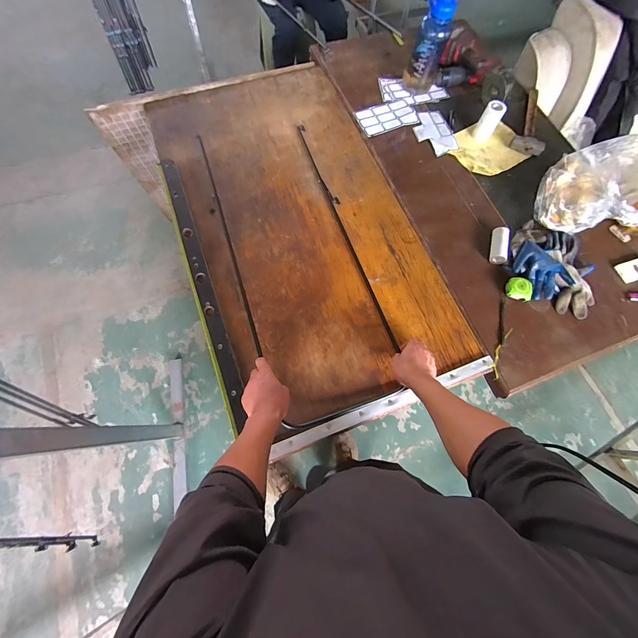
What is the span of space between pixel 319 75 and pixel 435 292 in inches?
35.46

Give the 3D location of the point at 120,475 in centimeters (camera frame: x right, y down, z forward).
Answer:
(-86.1, 67.8, 129.8)

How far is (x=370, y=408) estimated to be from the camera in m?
0.71

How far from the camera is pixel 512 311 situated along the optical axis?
0.79m

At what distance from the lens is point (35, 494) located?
4.157 feet

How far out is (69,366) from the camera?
1.44 m

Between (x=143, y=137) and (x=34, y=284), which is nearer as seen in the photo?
(x=143, y=137)

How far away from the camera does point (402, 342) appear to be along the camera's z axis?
764 millimetres

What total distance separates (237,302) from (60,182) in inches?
68.39

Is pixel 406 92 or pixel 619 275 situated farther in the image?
pixel 406 92

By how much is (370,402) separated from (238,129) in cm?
94.5

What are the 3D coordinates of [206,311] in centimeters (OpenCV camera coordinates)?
(-28.6, -1.9, 76.1)

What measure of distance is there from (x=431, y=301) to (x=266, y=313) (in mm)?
440

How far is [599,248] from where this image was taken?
86.2 cm

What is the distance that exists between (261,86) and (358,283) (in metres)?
0.81

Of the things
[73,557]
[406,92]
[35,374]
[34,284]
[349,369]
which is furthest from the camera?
[34,284]

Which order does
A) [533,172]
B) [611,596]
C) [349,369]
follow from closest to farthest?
[611,596] < [349,369] < [533,172]

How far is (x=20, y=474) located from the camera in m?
1.28

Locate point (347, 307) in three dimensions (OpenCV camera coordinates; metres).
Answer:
(0.076, -0.029, 0.789)

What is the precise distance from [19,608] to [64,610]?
0.537 feet

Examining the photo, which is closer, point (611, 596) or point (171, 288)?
point (611, 596)

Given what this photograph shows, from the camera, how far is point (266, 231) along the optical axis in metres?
0.85

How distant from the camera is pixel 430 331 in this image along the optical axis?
30.47 inches
